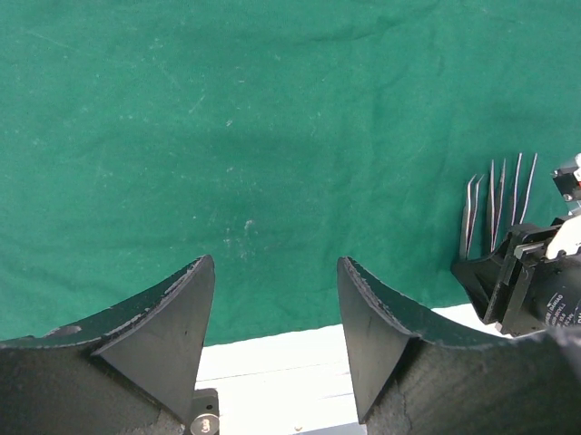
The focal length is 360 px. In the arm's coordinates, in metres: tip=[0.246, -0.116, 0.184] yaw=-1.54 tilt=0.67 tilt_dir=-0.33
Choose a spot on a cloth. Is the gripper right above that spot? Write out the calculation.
Cloth: at (277, 138)
Where the gripper would land: (231, 192)
Gap right in the image ≈ 0.040 m
Gap up in the image ≈ 0.045 m
Image right, in the arm's axes = (cos(yaw), sin(yaw)) = (cos(-1.54), sin(-1.54)) = (0.031, -1.000)
Image up, in the arm's axes = (-sin(yaw), cos(yaw)) = (1.000, 0.031)
Move = gap right * image right + gap up * image up = 0.040 * (0.031, -1.000) + 0.045 * (1.000, 0.031) = (0.046, -0.039) m
New position = tip + move = (0.246, -0.116) + (0.046, -0.039) = (0.292, -0.155) m
Length of the move = sqrt(0.046^2 + (-0.039)^2) = 0.060 m
Lined up (within 0.02 m)? 0.060 >= 0.02, so no
